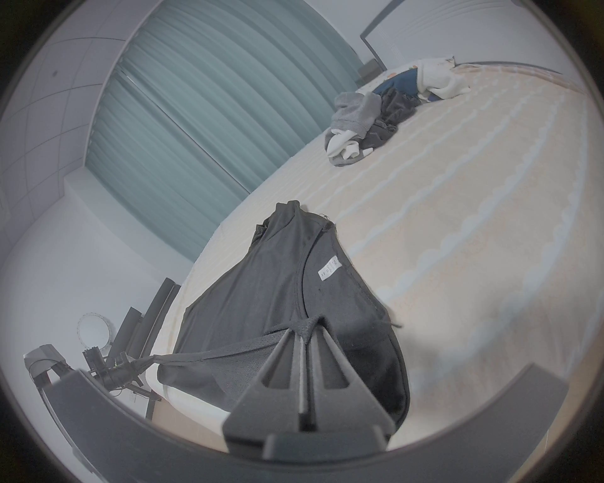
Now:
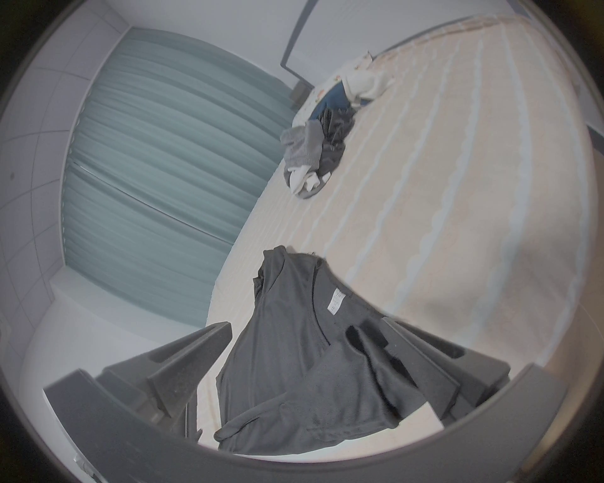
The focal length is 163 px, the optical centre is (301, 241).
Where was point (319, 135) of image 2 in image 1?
[376, 109]
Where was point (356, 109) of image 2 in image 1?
[421, 101]
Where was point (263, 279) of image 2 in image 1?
[266, 228]
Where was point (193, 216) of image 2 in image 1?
[222, 154]
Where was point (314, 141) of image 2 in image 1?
[369, 112]
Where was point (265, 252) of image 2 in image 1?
[278, 204]
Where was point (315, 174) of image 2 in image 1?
[357, 145]
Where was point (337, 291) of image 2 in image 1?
[335, 258]
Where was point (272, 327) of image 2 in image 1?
[256, 275]
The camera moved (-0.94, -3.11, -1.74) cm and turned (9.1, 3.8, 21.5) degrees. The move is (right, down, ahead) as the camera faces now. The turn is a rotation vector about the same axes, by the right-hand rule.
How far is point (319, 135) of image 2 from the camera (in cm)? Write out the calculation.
In image 1: (376, 109)
Lens distortion: too large to triangulate
Depth by eye ~ 40.2 cm
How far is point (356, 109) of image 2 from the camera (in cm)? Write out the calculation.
In image 1: (421, 101)
Lens distortion: too large to triangulate
Depth by eye ~ 42.8 cm
